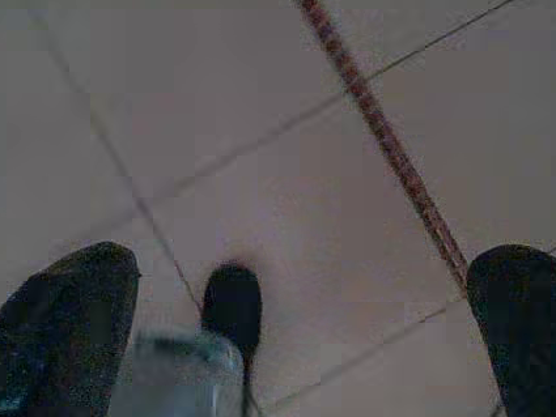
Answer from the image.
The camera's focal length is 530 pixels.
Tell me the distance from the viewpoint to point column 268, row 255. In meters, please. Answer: About 0.667 m
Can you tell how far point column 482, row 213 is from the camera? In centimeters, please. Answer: About 67.6 cm
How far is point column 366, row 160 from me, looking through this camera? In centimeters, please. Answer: About 67.8 cm
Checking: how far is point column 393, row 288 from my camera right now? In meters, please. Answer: About 0.671 m
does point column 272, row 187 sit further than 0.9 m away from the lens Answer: No
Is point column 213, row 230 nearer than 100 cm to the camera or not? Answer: Yes
